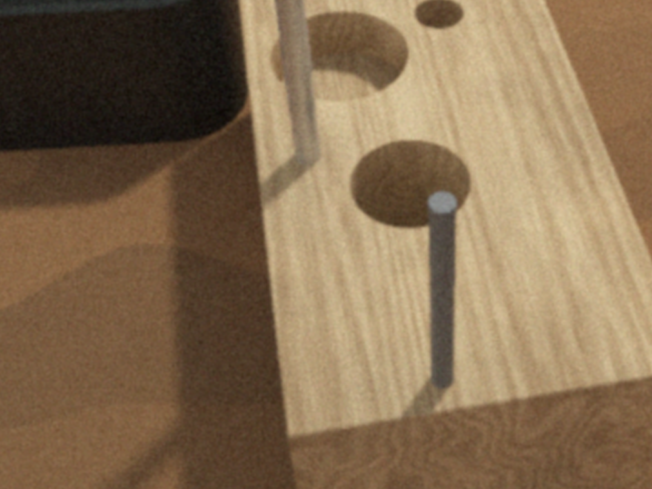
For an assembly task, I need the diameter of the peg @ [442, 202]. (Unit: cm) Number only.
0.6
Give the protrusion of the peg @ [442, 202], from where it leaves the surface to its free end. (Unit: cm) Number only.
7.0
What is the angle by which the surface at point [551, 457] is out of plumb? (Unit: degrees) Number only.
0
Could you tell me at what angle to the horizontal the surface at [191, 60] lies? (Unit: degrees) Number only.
90
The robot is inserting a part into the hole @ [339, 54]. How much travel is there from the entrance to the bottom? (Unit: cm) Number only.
2.0
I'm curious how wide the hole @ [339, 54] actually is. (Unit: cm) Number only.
4.8
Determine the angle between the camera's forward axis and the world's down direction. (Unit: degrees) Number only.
40
